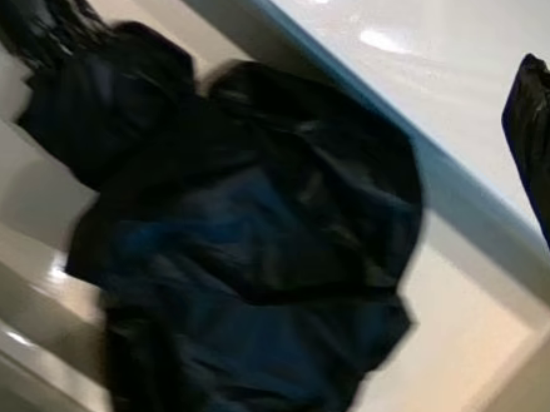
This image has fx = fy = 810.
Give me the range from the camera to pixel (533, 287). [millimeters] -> The depth is 481 millimeters.
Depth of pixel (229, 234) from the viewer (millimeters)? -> About 315 millimeters from the camera.
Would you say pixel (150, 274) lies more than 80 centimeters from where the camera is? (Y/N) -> N
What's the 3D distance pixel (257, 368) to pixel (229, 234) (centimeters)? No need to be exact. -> Best guess: 7 centimeters.
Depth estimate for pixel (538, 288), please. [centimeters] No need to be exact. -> Looks like 48 centimeters.
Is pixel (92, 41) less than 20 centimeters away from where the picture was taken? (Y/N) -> N
